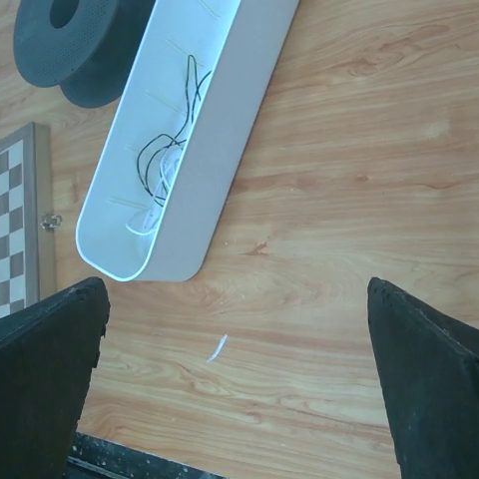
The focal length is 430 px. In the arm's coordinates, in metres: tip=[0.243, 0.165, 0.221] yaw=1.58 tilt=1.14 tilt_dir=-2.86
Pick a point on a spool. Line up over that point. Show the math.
Spool: pixel (75, 35)
Where the gripper would land: (383, 304)
Offset right in the picture ≈ -0.301 m
Offset up in the picture ≈ 0.303 m
Picture right, in the arm's axes = (cos(yaw), sin(yaw)) = (cos(1.58), sin(1.58)) = (-0.009, 1.000)
Picture up, in the arm's axes = (-sin(yaw), cos(yaw)) = (-1.000, -0.009)
Move = offset right × picture right + offset up × picture up = -0.301 × (-0.009, 1.000) + 0.303 × (-1.000, -0.009) = (-0.300, -0.304) m
Target = tip + move = (0.243, 0.165) + (-0.300, -0.304) = (-0.057, -0.139) m
Distance to move = √((-0.300)² + (-0.304)²) = 0.427 m
Already lined up (within 0.02 m)? 0.427 ≥ 0.02, so no
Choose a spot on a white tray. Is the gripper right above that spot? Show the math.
White tray: pixel (231, 32)
Where the gripper would land: (383, 304)
Offset right in the picture ≈ -0.087 m
Offset up in the picture ≈ 0.217 m
Picture right, in the arm's axes = (cos(yaw), sin(yaw)) = (cos(1.58), sin(1.58)) = (-0.009, 1.000)
Picture up, in the arm's axes = (-sin(yaw), cos(yaw)) = (-1.000, -0.009)
Move = offset right × picture right + offset up × picture up = -0.087 × (-0.009, 1.000) + 0.217 × (-1.000, -0.009) = (-0.216, -0.089) m
Target = tip + move = (0.243, 0.165) + (-0.216, -0.089) = (0.027, 0.076) m
Distance to move = √((-0.216)² + (-0.089)²) = 0.234 m
Lined up (within 0.02 m)? 0.234 ≥ 0.02, so no
